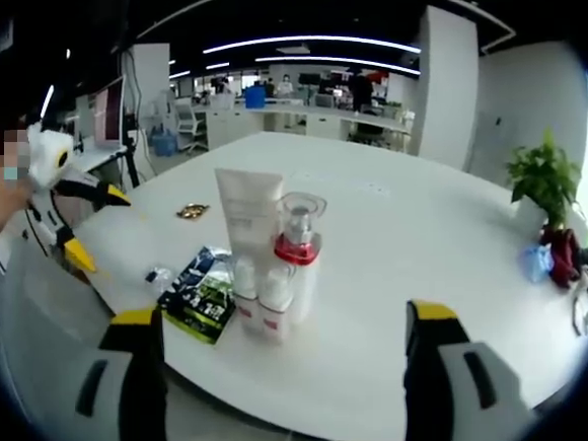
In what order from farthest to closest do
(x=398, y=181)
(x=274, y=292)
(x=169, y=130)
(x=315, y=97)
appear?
(x=315, y=97)
(x=169, y=130)
(x=398, y=181)
(x=274, y=292)

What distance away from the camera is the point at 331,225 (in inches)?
16.91

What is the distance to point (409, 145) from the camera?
8.462 feet

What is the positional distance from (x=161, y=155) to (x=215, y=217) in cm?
349.5

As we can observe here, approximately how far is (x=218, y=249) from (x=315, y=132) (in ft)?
7.526

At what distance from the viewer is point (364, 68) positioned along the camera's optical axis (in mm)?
4273

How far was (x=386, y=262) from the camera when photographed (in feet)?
1.129

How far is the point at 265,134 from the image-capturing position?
1148 mm

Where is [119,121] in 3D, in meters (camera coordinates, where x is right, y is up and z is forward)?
(-0.545, 0.307, 0.444)

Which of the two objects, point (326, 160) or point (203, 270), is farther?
point (326, 160)

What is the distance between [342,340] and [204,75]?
20.553 feet

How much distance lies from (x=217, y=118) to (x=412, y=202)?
300.3cm

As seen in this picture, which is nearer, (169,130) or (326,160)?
(326,160)

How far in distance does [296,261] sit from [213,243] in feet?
0.792

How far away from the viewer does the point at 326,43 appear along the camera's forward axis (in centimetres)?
399.9

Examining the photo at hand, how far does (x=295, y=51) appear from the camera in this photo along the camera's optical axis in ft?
14.017

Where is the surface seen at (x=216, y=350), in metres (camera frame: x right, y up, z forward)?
(-0.089, -0.155, 0.207)

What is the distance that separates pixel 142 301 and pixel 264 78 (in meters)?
6.163

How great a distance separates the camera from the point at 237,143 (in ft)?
3.184

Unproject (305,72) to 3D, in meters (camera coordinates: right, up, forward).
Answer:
(0.354, 3.868, 4.614)

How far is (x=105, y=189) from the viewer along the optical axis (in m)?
0.230

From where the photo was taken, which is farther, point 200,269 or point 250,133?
point 250,133

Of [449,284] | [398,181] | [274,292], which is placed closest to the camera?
[274,292]
